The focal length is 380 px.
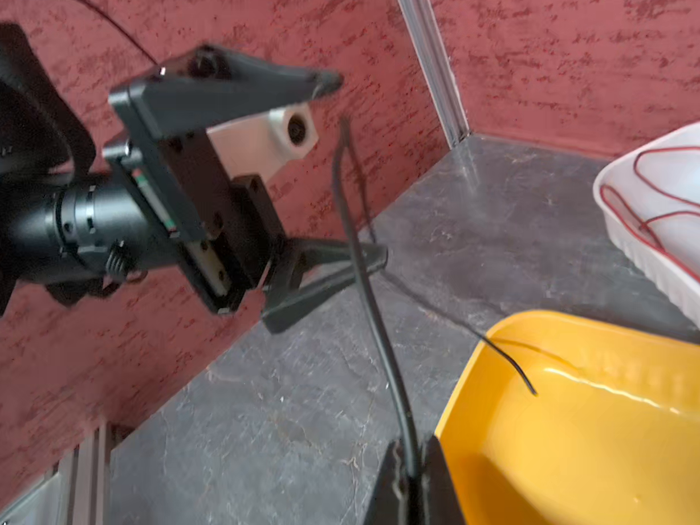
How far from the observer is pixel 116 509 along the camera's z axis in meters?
0.498

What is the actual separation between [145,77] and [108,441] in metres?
0.587

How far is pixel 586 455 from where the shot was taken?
273 millimetres

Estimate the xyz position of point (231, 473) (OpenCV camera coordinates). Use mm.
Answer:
(-122, 210, 446)

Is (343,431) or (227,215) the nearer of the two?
(227,215)

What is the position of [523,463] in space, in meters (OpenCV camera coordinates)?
(0.138, 0.149, 0.294)

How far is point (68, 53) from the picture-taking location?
1.524 ft

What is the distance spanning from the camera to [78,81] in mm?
478

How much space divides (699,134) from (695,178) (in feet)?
0.135

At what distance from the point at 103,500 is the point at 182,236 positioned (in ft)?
1.546

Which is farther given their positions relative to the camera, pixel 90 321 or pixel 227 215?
pixel 90 321

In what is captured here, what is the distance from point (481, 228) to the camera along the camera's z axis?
1.626 ft

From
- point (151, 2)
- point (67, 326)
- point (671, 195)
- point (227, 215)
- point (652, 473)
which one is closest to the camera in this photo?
point (227, 215)

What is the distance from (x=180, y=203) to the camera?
7.33 inches

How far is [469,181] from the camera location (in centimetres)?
57.8

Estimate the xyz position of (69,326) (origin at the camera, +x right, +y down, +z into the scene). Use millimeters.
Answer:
(-355, 75, 564)

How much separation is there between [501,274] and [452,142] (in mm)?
383

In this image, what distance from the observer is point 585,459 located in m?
0.272

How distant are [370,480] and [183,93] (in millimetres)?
326

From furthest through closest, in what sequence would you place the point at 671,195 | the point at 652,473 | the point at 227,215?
1. the point at 671,195
2. the point at 652,473
3. the point at 227,215

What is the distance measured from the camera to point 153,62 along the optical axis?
497 millimetres

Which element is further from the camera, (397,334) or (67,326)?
(67,326)

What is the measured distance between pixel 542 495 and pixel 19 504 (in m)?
0.669
